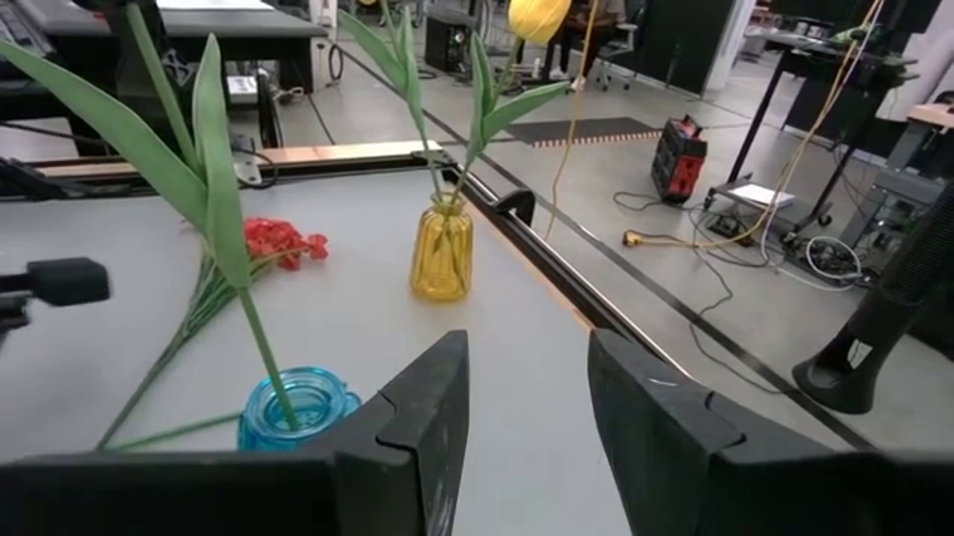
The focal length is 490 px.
If you pan a magnifier downward starting at the photo's top edge, which of the blue vase at (322, 401) or the long leaf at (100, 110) does it pass over first? Answer: the long leaf
Which way, left or right, is the wrong direction to pan the camera to centre the long leaf? Answer: right
If a marble started at the blue vase at (322, 401) and rolled straight toward the left edge of the photo, would it cross the photo's centre line? Answer: no
To slide the blue vase at (322, 401) toward the centre of the photo, which side of it should you push on, left or right? Answer: left
If the yellow vase at (444, 228) and the long leaf swapped places, would the yellow vase at (444, 228) end up farther left in the picture? Answer: yes
If this picture were rotated 90 degrees counterclockwise, which of the yellow vase at (444, 228) or the long leaf would be further left? Answer: the long leaf
